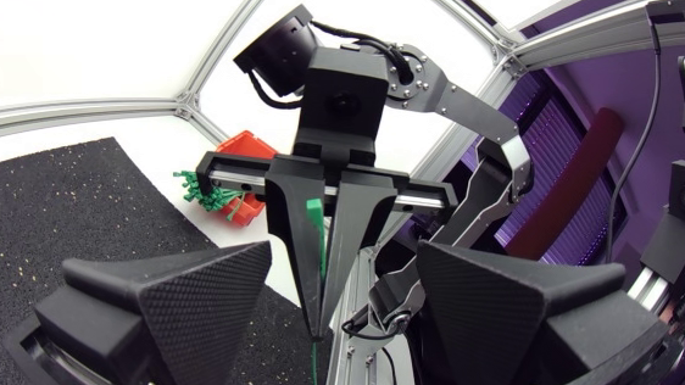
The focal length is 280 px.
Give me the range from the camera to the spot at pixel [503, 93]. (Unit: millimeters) Looks like 655 millimeters.
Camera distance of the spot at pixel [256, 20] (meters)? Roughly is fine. Roughly 0.69 meters.
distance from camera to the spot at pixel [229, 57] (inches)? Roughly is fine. 29 inches from the camera.
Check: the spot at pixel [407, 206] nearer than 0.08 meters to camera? No.
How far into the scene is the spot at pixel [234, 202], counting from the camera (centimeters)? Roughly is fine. About 51 centimeters.
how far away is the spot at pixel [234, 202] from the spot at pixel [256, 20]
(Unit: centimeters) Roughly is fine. Approximately 57 centimeters.
